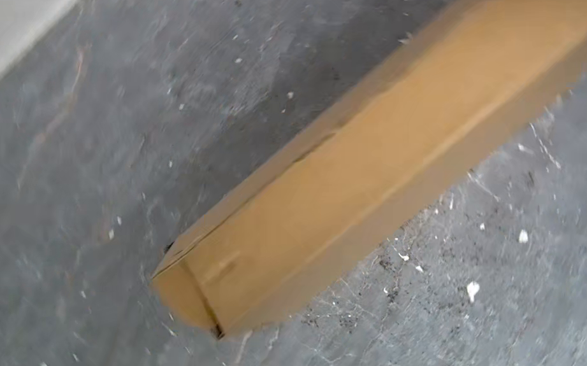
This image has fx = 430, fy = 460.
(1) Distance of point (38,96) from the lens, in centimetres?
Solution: Close to 47.9 centimetres.
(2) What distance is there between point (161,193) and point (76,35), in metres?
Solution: That's roughly 0.234 metres.
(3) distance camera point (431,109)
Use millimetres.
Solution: About 199 millimetres.
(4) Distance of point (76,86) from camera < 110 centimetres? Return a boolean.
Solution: true
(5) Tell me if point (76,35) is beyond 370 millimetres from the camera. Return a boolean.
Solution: true
